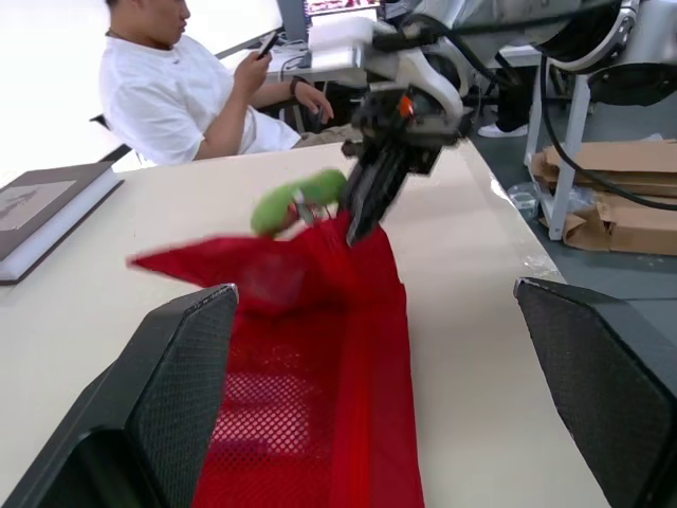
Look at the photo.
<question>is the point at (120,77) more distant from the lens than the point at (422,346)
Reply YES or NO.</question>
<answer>YES</answer>
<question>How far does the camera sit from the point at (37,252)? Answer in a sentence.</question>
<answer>The picture puts the point at (37,252) at a depth of 508 mm.</answer>
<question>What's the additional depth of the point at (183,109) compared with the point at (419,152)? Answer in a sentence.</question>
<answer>The extra depth of the point at (183,109) over the point at (419,152) is 698 mm.</answer>
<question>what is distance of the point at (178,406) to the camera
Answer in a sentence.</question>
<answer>Relative to the camera, the point at (178,406) sits at a depth of 68 mm.</answer>
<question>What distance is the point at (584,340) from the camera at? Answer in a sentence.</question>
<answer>The point at (584,340) has a depth from the camera of 75 mm.</answer>
